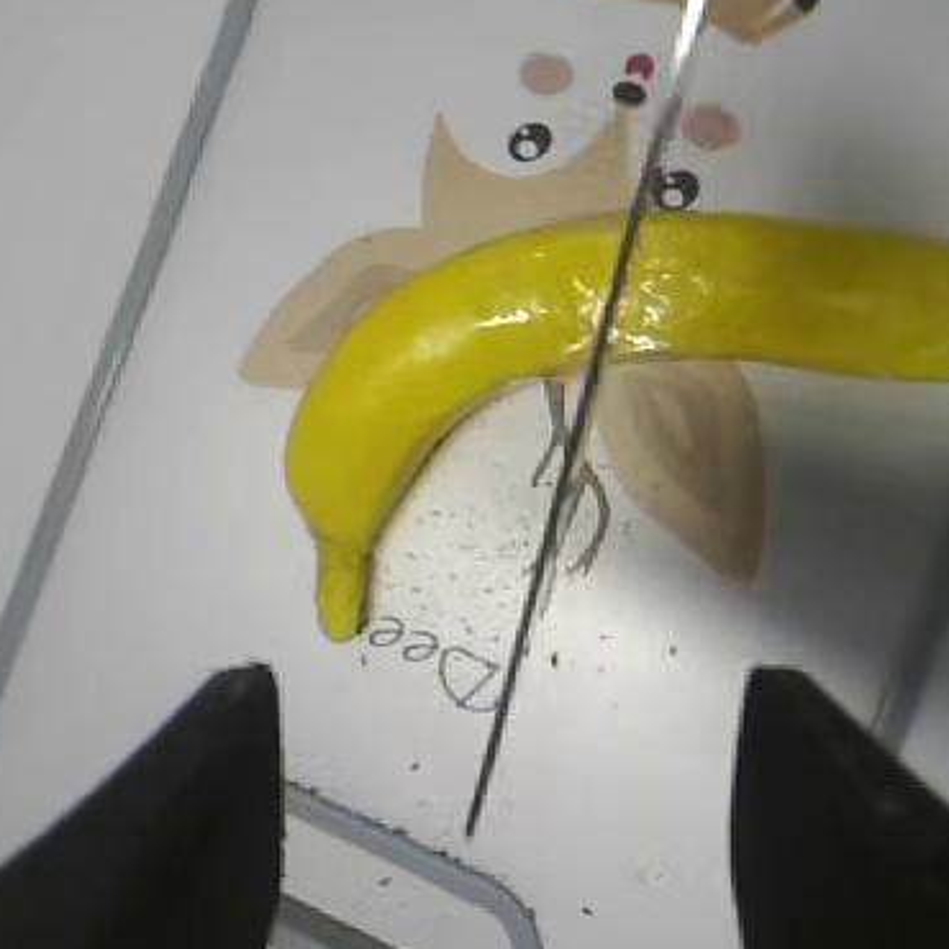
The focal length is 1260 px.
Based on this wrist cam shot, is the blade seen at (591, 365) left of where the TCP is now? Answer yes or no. no
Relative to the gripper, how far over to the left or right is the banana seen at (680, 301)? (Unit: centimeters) 4.0 centimeters to the right
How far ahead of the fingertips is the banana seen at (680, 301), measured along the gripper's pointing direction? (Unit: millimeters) 162 millimeters
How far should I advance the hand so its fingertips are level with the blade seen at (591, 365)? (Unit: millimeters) 168 millimeters
